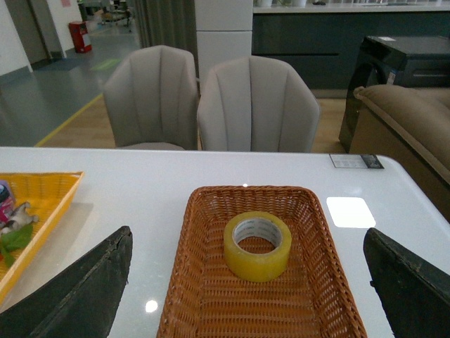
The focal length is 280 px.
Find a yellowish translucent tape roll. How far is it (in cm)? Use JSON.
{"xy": [250, 267], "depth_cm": 42.7}
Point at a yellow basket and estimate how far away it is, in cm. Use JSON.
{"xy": [49, 191], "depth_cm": 62.7}
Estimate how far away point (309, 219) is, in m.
0.516
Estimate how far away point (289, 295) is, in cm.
43.0
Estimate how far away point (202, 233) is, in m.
0.518
